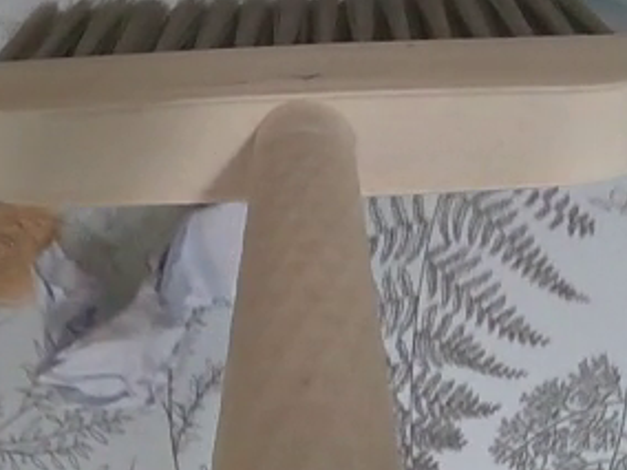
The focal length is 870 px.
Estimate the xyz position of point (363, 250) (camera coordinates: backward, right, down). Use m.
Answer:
(-0.130, 0.007, 0.002)

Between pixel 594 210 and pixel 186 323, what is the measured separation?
136 mm

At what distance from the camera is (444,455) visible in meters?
0.265

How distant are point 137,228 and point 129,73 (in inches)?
4.77

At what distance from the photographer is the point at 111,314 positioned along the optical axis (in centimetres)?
28.6

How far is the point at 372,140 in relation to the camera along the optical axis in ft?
0.564

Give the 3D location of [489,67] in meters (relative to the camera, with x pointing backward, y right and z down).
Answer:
(-0.174, 0.035, -0.034)

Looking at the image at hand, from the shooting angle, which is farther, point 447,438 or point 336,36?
point 447,438

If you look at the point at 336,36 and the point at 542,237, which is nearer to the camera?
the point at 336,36

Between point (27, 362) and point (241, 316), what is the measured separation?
0.192 metres

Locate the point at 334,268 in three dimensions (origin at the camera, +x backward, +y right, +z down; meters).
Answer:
(-0.121, 0.003, 0.005)

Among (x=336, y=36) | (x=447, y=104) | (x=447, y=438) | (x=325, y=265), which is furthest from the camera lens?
(x=447, y=438)

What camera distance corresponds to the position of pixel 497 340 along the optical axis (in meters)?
0.270

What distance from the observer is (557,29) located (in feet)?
0.651

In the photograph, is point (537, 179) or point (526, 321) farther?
point (526, 321)

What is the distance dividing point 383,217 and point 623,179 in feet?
0.254

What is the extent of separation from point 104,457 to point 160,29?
14.2 cm

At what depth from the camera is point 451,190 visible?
17.9 centimetres

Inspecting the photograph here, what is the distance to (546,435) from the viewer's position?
10.34 inches

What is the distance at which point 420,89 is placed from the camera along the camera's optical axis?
168 mm

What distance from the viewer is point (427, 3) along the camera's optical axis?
0.703 feet

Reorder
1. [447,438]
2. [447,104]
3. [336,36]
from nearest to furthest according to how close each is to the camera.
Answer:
[447,104] → [336,36] → [447,438]
